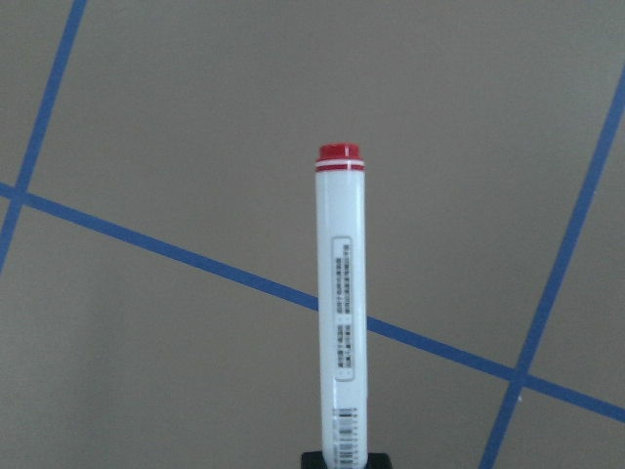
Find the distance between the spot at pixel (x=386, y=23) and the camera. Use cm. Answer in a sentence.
The camera sees the spot at pixel (x=386, y=23) at a depth of 33.0 cm.
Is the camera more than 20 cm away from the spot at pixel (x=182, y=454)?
yes
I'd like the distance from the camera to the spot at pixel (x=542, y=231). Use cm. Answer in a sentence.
The camera sees the spot at pixel (x=542, y=231) at a depth of 33.2 cm.
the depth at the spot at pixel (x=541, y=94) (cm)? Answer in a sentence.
The camera is separated from the spot at pixel (x=541, y=94) by 32.7 cm.
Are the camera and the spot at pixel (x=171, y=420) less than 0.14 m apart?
no
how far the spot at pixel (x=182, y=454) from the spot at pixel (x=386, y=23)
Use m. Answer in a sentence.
The actual distance between the spot at pixel (x=182, y=454) and the spot at pixel (x=386, y=23) is close to 0.360 m.
